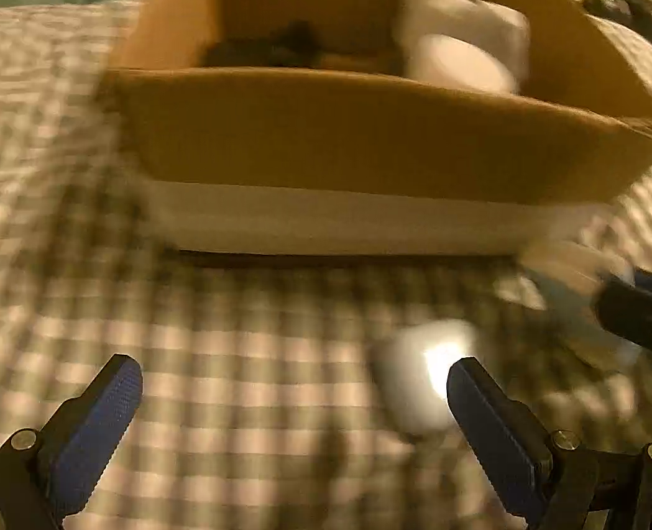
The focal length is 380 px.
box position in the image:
(371, 150)
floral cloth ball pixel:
No floral cloth ball in this image
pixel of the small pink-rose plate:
Not found
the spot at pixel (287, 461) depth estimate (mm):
128
